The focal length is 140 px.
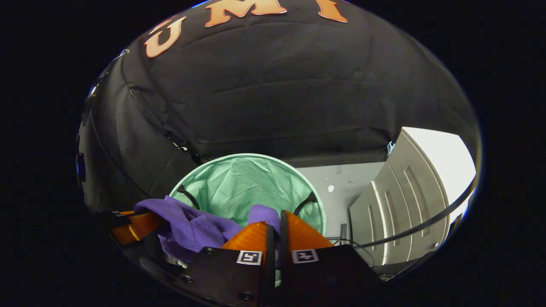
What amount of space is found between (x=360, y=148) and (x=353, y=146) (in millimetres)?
67

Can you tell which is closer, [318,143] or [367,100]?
[367,100]

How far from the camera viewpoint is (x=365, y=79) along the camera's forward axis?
1.626 ft

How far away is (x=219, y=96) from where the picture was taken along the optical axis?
0.587 meters

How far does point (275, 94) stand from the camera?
60.4cm

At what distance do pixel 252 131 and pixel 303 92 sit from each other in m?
0.382

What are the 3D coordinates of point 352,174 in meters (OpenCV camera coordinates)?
(0.633, 0.155, 0.957)

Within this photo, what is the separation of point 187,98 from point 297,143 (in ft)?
2.434

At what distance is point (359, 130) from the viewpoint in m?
0.782

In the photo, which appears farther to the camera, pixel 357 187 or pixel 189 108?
pixel 357 187

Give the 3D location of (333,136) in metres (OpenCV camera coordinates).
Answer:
(0.397, -0.157, 0.830)

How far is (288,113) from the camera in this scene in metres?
0.696

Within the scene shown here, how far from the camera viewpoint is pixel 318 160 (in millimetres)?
1022

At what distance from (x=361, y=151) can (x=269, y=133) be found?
2.430ft

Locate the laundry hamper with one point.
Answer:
(243, 183)

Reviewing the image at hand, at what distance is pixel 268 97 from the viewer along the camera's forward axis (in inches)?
24.33

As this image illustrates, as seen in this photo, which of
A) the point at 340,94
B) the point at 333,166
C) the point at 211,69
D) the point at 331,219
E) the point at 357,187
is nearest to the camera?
the point at 211,69

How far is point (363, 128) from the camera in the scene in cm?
76.9
